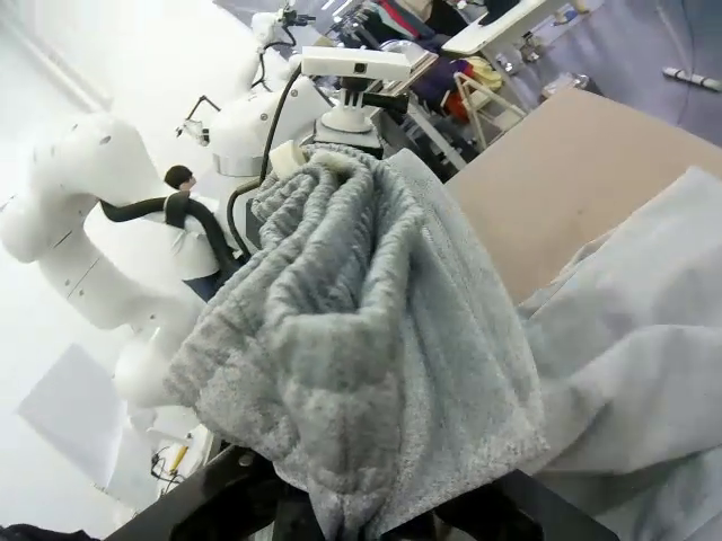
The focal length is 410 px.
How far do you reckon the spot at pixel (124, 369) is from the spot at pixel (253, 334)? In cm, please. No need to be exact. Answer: Around 64 cm.
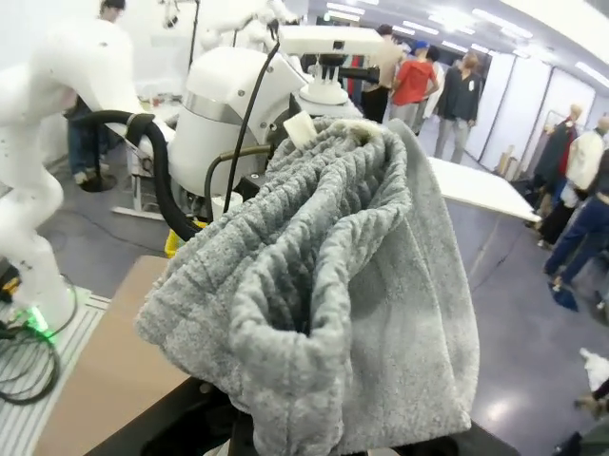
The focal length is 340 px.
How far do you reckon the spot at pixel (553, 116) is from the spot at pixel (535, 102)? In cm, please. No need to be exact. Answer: Around 46 cm.
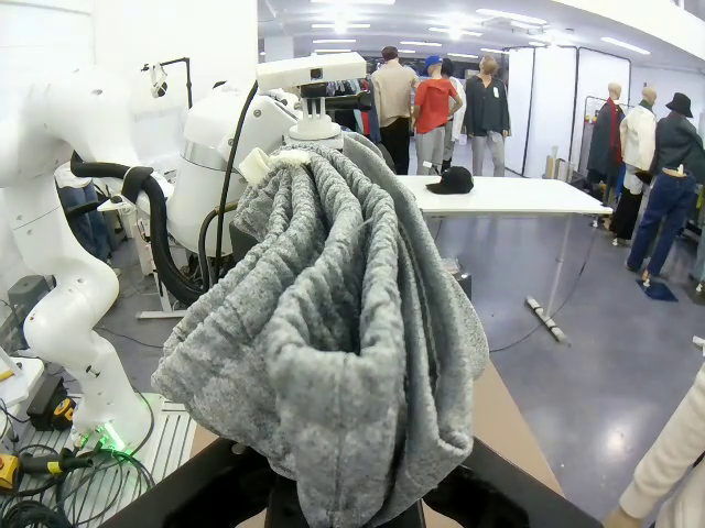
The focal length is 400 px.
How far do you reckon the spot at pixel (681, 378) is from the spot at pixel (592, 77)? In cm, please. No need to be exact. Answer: Around 442 cm.
